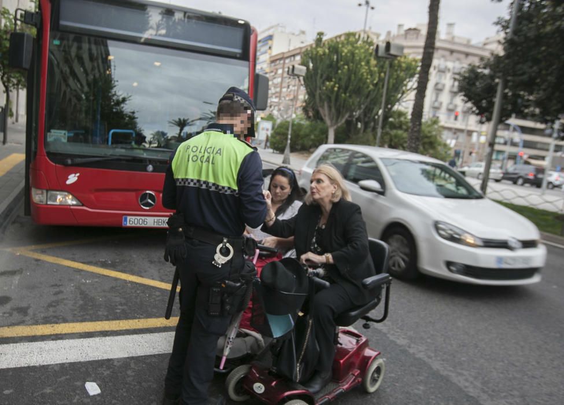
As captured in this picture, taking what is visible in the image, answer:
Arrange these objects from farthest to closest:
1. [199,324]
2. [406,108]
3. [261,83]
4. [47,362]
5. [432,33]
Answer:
[406,108]
[432,33]
[261,83]
[47,362]
[199,324]

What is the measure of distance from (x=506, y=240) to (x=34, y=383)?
4854mm

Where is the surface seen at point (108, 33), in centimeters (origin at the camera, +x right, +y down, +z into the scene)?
(-208, -202, 553)

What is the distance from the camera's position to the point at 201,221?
2.41 metres

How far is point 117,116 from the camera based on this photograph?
5.58 metres

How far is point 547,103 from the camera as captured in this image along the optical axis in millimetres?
11820

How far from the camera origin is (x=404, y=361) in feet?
12.0

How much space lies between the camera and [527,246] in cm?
551

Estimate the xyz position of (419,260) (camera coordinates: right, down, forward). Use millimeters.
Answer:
(1662, 698, 5594)

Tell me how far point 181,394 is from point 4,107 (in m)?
17.3

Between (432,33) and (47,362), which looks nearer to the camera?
(47,362)

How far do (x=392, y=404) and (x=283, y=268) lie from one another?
1.33 metres

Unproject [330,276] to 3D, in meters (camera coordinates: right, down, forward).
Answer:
(0.31, 0.49, 3.03)

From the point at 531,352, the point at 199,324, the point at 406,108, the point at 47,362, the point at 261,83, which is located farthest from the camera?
the point at 406,108

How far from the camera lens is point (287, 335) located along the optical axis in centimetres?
257

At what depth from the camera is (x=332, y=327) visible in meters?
2.75

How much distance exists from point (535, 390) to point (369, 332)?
52.6 inches

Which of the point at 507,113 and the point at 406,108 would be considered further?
the point at 406,108

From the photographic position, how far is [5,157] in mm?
12961

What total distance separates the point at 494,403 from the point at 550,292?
3.49 meters

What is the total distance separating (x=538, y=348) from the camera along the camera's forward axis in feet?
13.7

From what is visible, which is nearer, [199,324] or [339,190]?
[199,324]

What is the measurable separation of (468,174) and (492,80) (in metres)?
25.4
